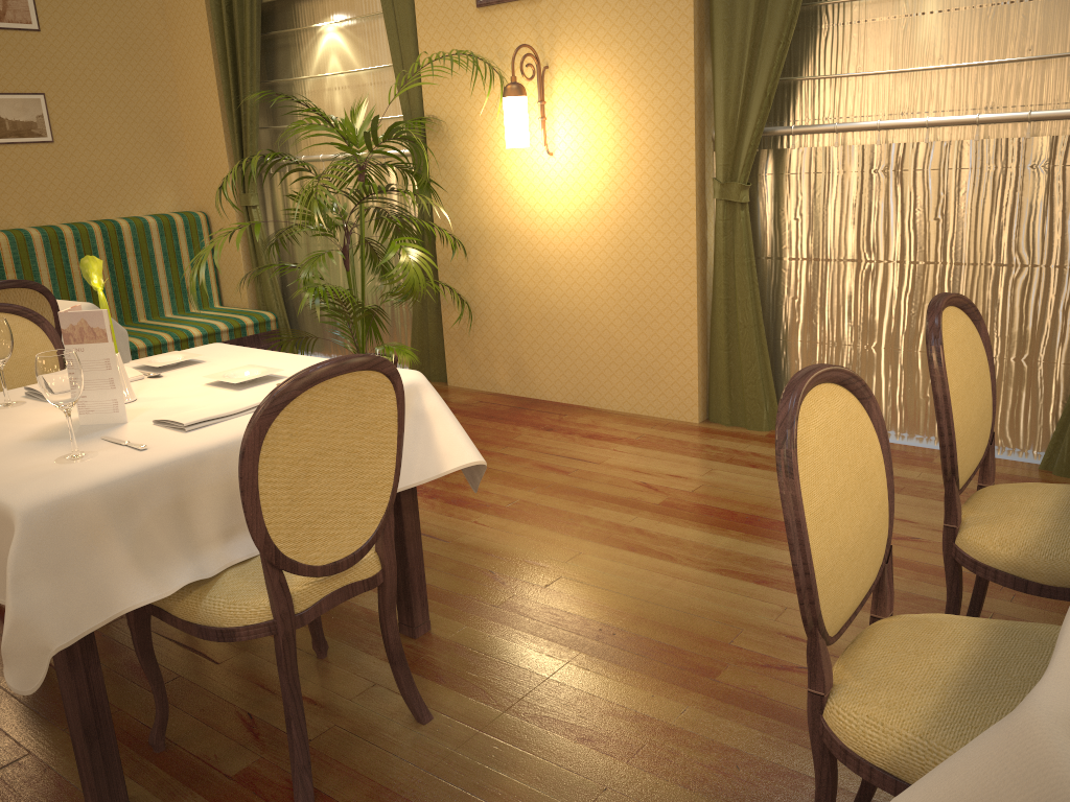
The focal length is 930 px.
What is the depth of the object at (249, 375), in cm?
255.6
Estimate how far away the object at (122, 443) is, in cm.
204.6
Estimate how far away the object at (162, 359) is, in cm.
281.5
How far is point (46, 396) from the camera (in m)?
2.577
